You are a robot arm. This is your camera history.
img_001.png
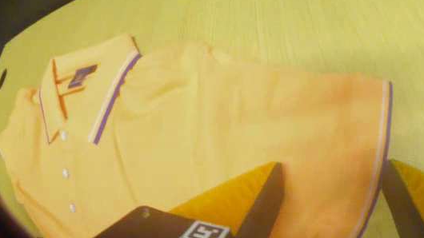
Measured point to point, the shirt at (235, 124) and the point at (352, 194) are 90 millimetres apart.
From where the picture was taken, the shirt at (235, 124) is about 177 millimetres away.
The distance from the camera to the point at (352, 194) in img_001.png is 126 millimetres.
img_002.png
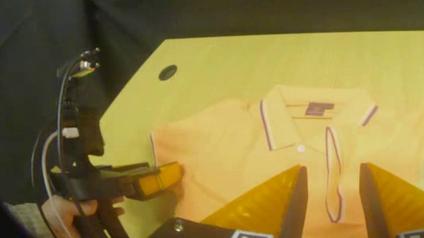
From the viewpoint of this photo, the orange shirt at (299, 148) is 325 millimetres away.
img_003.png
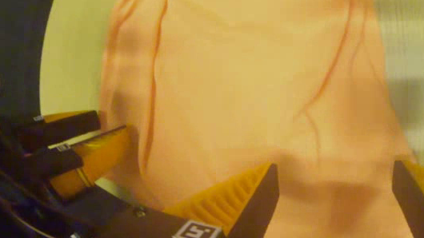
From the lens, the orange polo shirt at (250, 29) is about 170 millimetres away.
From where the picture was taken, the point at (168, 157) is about 228 millimetres away.
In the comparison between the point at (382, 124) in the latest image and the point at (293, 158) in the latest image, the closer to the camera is the point at (382, 124) in the latest image.
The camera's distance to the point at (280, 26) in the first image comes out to 199 millimetres.
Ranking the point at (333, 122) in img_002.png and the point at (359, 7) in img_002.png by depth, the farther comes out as the point at (359, 7) in img_002.png.
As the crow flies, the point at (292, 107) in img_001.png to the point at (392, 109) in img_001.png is 67 millimetres.
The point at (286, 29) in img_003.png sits 154 millimetres from the camera.
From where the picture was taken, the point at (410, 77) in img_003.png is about 114 millimetres away.
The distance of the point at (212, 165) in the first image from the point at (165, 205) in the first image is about 49 millimetres.
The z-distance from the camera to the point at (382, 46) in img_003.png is 121 millimetres.
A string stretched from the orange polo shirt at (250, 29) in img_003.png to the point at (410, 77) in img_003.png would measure 115 millimetres.
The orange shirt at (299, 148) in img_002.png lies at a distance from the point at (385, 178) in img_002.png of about 212 millimetres.
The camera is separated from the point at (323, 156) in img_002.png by 301 millimetres.
